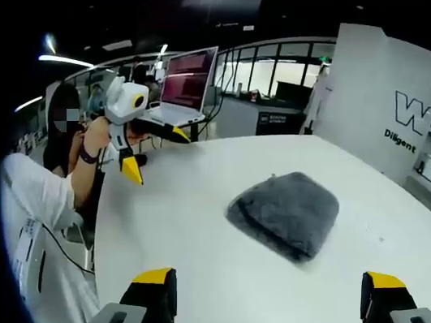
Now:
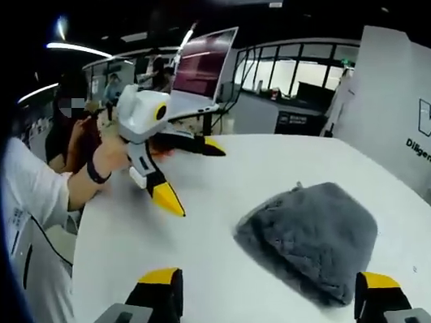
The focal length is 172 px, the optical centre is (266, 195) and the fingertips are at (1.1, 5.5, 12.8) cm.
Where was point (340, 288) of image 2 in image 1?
[304, 243]
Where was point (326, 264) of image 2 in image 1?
[293, 227]
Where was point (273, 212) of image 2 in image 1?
[251, 194]
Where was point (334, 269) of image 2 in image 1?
[298, 230]
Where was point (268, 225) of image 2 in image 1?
[249, 203]
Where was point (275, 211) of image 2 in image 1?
[253, 193]
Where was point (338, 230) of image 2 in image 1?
[302, 203]
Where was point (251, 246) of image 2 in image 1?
[237, 220]
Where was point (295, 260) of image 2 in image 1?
[270, 226]
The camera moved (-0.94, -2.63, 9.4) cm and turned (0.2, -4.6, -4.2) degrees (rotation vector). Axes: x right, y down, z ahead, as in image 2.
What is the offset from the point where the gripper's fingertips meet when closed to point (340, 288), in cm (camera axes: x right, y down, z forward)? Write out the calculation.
Same point in image 1: (304, 243)
Lens distortion: too large to triangulate
Depth ≈ 17.0 cm
Right of the camera ≈ 8.9 cm
Down from the camera ≈ 11.2 cm
Offset = (right, down, depth) - fingertips = (8.9, 11.2, 17.0) - (1.1, 5.5, 12.8) = (7.8, 5.7, 4.2) cm
Between the fingers? no
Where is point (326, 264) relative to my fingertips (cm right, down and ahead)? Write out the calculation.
Same point in image 1: (293, 227)
Lens distortion: too large to triangulate
Depth ≈ 18.7 cm
Right of the camera ≈ 7.4 cm
Down from the camera ≈ 8.4 cm
Offset = (right, down, depth) - fingertips = (7.4, 8.4, 18.7) - (1.1, 5.5, 12.8) = (6.3, 2.9, 5.9) cm
Between the fingers? no
